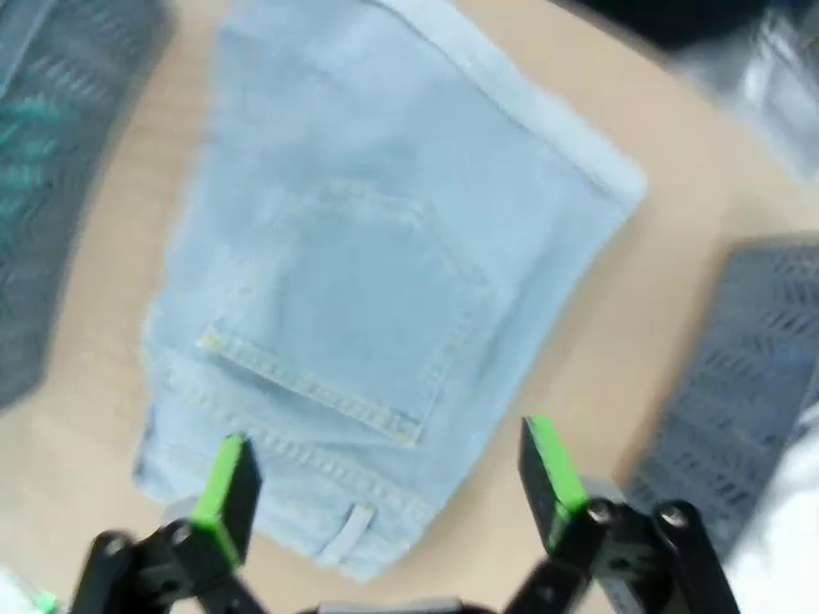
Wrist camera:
- I'm about to grab the back pocket at (356, 307). How wide is it (inches)? Answer in a sentence.
- Width-wise, the back pocket at (356, 307) comes in at 4.7 inches.
- distance camera the grey basket at (74, 56)
(in inches) Answer in a sentence.
- The grey basket at (74, 56) is at a depth of 6.4 inches.
